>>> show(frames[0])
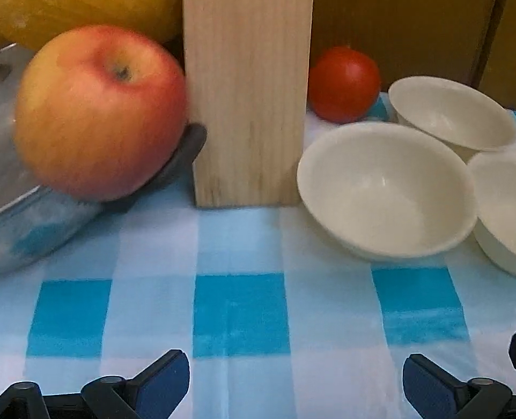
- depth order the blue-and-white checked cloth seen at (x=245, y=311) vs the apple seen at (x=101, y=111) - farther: blue-and-white checked cloth
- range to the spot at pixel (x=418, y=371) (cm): 12
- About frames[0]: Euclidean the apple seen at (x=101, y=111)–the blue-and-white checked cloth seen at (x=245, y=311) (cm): 14
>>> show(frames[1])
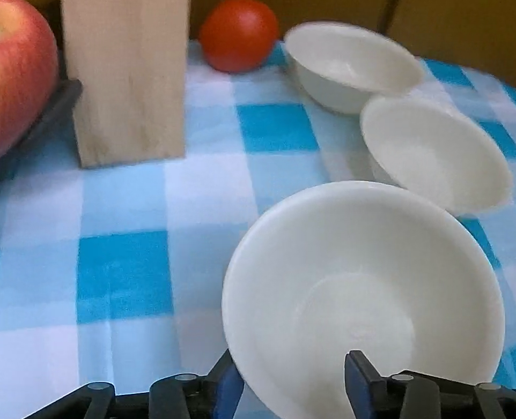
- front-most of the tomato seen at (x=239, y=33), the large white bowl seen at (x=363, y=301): large white bowl
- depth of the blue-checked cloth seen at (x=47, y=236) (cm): 22
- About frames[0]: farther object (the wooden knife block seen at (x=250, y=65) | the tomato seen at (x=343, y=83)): tomato
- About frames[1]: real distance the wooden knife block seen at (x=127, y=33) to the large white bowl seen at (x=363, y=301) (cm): 19
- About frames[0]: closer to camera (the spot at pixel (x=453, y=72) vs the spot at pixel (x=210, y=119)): spot at pixel (x=210, y=119)
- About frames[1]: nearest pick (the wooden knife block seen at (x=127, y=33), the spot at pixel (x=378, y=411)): spot at pixel (x=378, y=411)
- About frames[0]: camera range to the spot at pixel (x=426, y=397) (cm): 12
